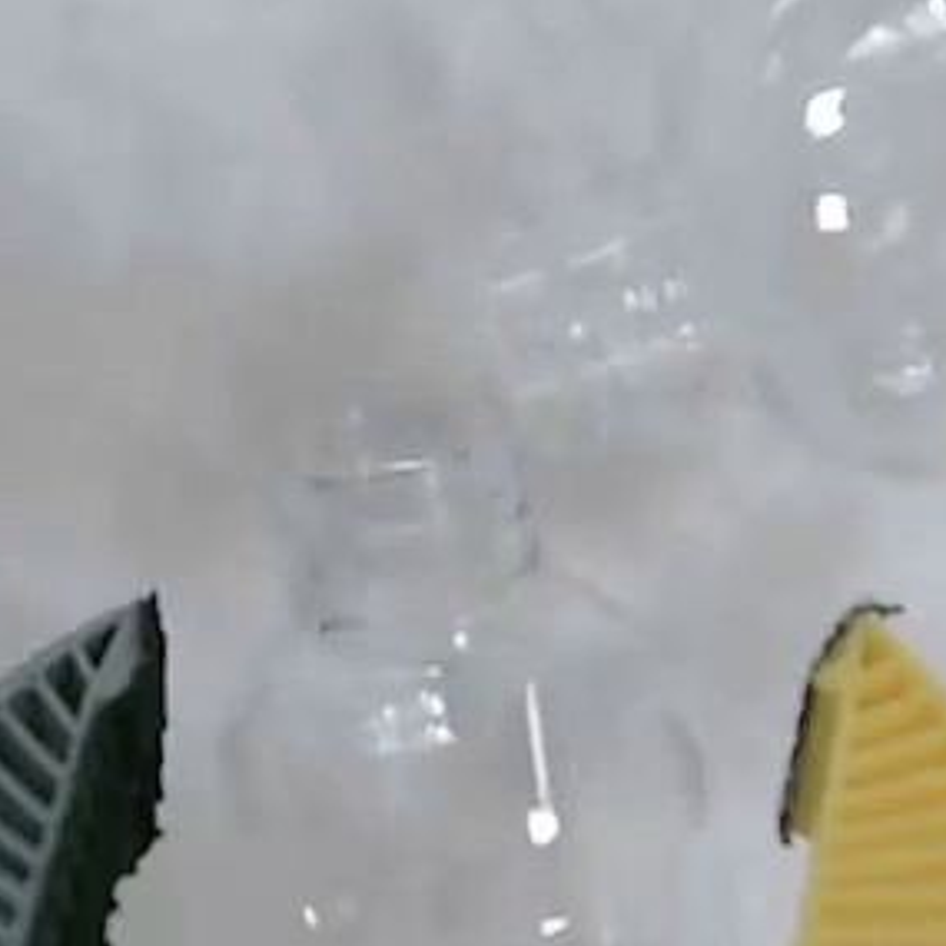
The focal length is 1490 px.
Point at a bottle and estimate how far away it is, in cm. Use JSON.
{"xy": [463, 765], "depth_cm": 14.3}
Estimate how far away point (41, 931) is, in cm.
9.4
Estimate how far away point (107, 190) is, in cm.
13.0
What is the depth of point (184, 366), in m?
0.14
